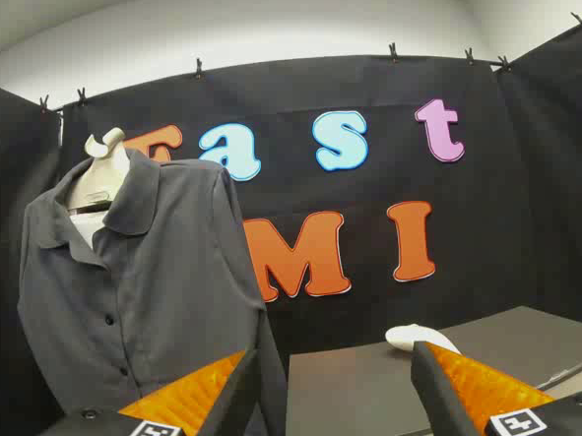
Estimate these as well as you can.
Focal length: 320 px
Q: Point 304,286 or point 338,371, farther from camera?
A: Point 304,286, by depth.
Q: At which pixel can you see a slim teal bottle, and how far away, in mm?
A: I don't see the slim teal bottle anywhere in the frame.
Q: Let me know the depth of the grey button-up shirt at 142,287.
A: Around 442 millimeters.
Q: How far away does the pale dummy sit from the point where this was shot?
A: It's 498 millimeters away.
